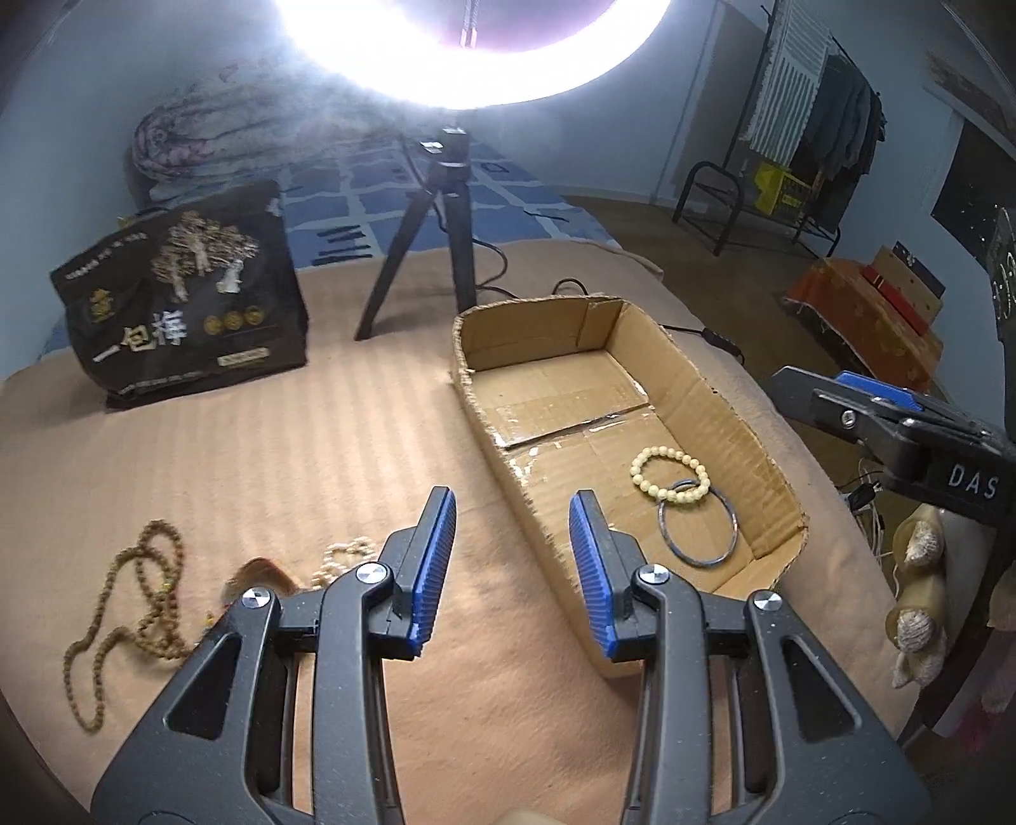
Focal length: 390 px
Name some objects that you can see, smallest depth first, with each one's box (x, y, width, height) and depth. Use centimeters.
black tripod: [355, 128, 123, 213], 24.3 cm
white pearl bracelet: [630, 446, 81, 58], 26.4 cm
cardboard box: [453, 296, 353, 380], 32.1 cm

